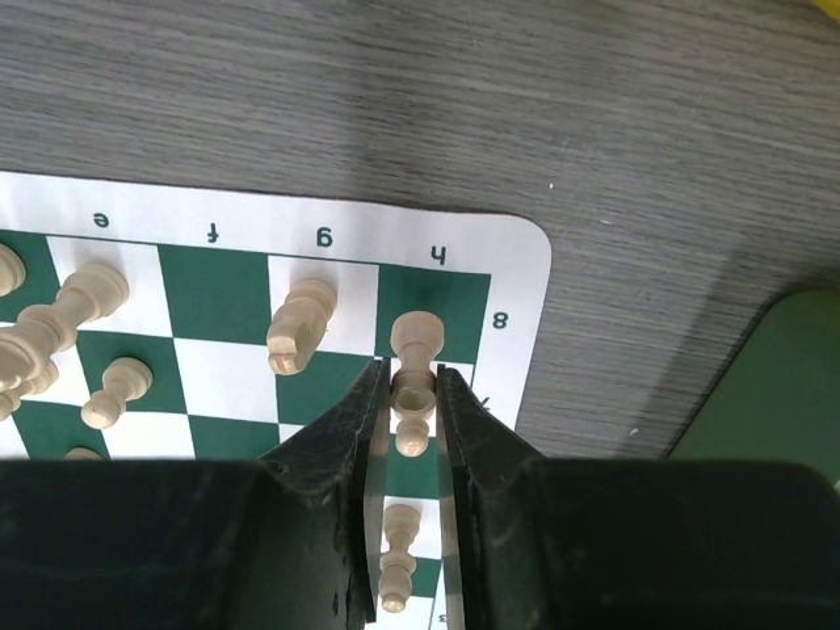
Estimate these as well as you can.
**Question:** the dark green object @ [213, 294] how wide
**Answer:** I'd put it at 35 millimetres.

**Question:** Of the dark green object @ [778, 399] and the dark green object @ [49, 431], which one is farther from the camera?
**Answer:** The dark green object @ [49, 431] is deeper.

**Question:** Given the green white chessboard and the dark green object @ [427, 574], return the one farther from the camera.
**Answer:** The dark green object is more distant.

